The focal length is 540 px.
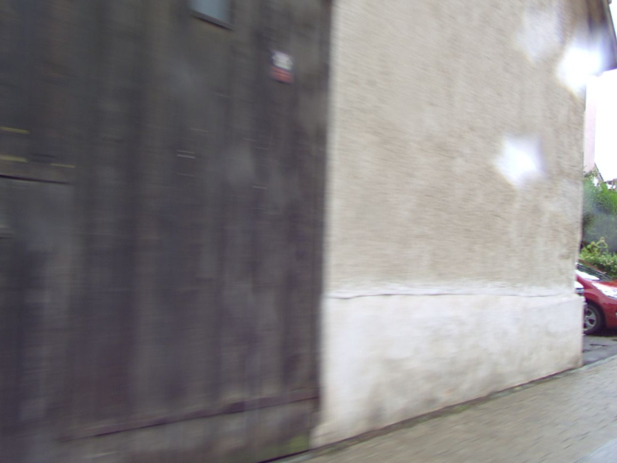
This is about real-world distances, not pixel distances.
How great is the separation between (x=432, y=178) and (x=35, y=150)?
3.33 m

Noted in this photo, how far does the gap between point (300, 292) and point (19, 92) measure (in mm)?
2125

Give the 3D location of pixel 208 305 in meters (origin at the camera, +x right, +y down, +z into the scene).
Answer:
(-0.64, 0.46, 3.46)

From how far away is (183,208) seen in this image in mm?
3328

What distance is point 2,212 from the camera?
2.72 metres

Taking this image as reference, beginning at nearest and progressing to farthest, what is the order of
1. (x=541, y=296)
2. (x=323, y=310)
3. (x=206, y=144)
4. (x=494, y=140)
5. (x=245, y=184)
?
(x=206, y=144) < (x=245, y=184) < (x=323, y=310) < (x=494, y=140) < (x=541, y=296)

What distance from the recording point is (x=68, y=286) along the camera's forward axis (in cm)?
293

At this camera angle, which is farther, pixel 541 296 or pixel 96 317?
pixel 541 296

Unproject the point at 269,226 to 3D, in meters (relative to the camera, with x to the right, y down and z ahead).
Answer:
(-0.27, -0.03, 3.74)

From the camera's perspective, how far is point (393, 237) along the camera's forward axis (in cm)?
459

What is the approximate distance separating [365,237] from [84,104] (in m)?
2.31

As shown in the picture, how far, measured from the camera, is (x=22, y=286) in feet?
9.09

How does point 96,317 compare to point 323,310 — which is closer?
point 96,317

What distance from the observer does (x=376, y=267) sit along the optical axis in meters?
4.47

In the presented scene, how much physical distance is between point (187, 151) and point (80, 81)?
0.68 metres

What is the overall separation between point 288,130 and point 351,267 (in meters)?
1.16

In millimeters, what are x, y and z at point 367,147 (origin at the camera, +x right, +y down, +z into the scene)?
(478, -657, 4394)

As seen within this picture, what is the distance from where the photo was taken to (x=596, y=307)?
34.1 ft

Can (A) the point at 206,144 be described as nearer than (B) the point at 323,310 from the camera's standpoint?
Yes

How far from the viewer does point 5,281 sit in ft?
8.81

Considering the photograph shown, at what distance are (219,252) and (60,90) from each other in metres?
1.27

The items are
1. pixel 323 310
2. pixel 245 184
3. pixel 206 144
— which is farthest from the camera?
pixel 323 310

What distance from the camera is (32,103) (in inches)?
110
